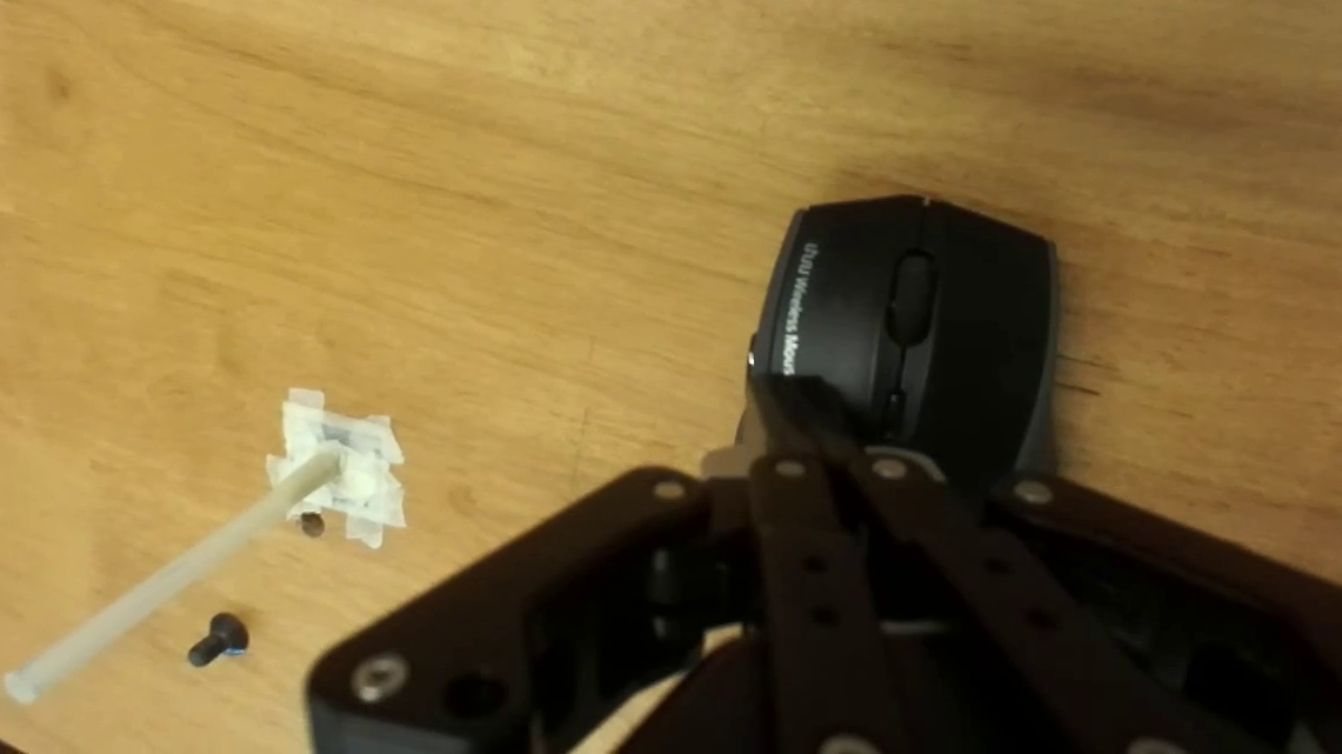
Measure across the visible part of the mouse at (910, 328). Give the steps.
True span ≈ 6.1 cm
Edges: (772, 278), (1054, 382)
Span in pixels = √((1054 - 772)² + (382 - 278)²) = 301 px
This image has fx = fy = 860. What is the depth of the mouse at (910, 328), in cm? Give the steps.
Depth = focal length · true span / span in pixels = 860 · 6.1 / 301 = 17.4 cm
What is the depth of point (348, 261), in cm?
24.7
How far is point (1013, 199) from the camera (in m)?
0.187
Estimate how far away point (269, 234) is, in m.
0.254
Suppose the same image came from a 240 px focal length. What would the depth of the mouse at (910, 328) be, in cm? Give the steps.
Depth = focal length · true span / span in pixels = 240 · 6.1 / 301 = 4.9 cm
